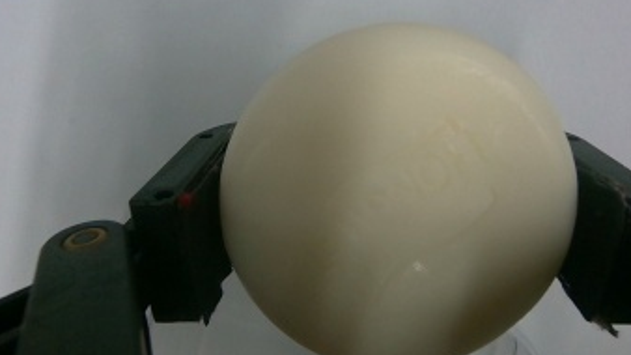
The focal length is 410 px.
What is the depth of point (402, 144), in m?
0.07
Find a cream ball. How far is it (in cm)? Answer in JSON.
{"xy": [398, 174], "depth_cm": 6.7}
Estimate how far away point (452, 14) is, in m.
0.12
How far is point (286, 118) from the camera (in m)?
0.07
